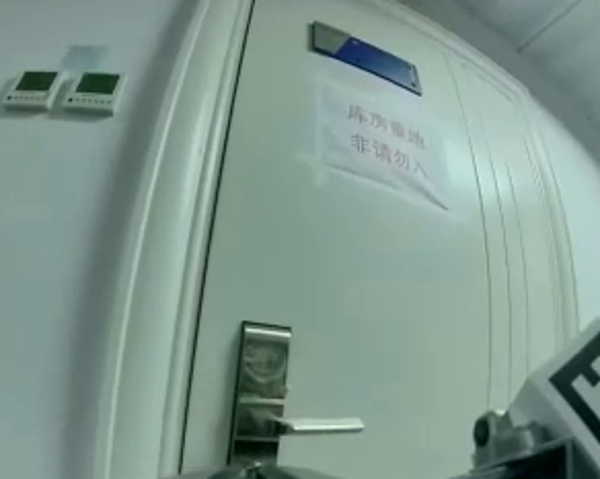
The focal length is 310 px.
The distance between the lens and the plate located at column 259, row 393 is 36.2 cm.
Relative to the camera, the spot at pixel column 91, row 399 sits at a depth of 28.0 cm.
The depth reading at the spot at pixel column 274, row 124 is 54.1 cm.
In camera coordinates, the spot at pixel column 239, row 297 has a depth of 40.8 cm.
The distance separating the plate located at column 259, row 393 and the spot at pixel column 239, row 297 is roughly 13.4 cm.
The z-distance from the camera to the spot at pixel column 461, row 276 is 58.9 cm.
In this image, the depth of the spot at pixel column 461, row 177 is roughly 69.2 cm.
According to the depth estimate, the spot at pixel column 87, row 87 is 43.4 cm from the camera.
